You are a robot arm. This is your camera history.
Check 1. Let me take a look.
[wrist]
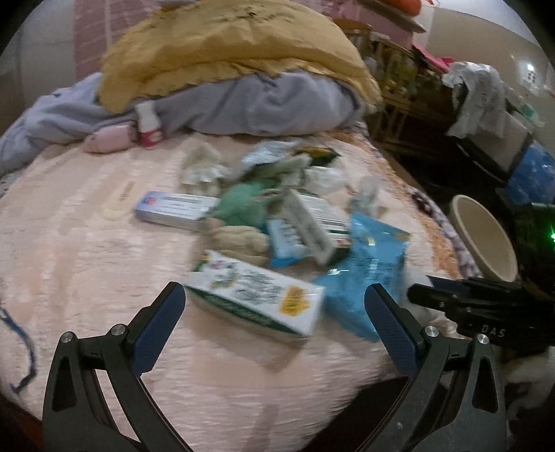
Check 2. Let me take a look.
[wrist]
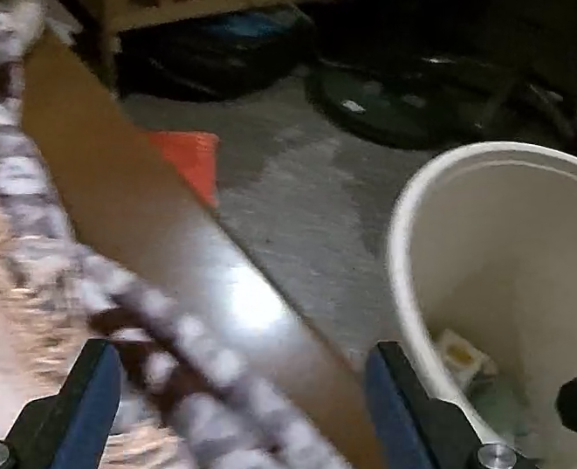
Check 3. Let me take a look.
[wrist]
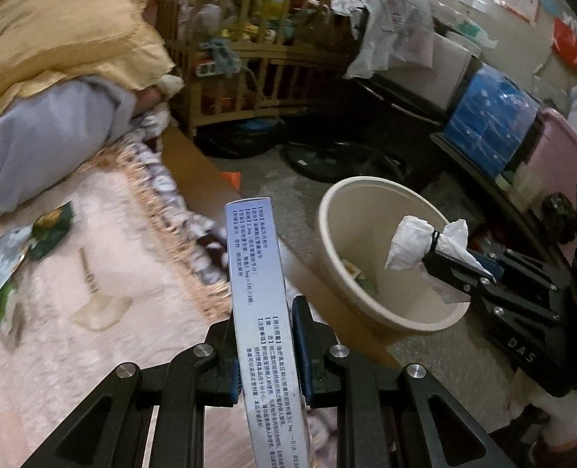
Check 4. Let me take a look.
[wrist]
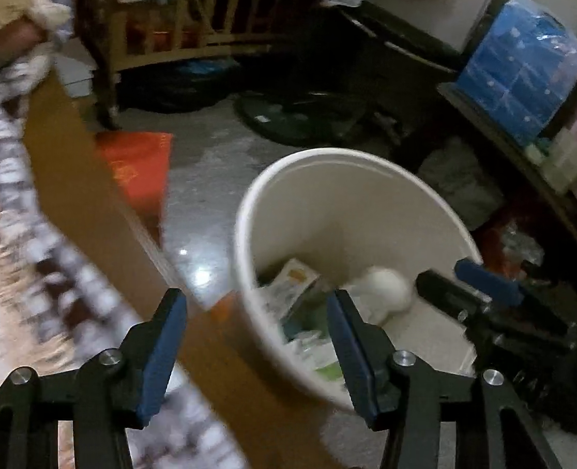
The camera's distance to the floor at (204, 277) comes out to 0.70 m.
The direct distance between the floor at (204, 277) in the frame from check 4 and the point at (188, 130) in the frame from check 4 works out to 0.53 m.
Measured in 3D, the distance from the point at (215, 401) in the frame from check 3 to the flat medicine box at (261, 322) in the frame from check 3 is 0.03 m.
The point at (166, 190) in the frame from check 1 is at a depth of 0.31 m.
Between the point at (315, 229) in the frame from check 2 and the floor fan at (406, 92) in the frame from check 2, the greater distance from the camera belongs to the floor fan at (406, 92) in the frame from check 2.
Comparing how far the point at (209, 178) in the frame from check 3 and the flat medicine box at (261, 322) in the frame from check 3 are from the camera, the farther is the point at (209, 178) in the frame from check 3.
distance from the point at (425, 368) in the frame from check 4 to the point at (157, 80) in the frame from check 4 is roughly 1.04 m
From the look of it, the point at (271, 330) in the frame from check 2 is 0.23 m from the camera.
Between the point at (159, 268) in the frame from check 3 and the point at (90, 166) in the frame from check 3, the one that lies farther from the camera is the point at (90, 166) in the frame from check 3.
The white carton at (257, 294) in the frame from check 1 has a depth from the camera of 0.17 m.
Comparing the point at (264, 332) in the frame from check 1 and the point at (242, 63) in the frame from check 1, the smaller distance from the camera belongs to the point at (264, 332) in the frame from check 1.
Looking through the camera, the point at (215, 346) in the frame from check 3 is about 0.08 m away.
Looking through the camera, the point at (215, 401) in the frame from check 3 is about 0.06 m away.
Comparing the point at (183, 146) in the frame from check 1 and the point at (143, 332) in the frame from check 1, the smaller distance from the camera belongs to the point at (143, 332) in the frame from check 1.
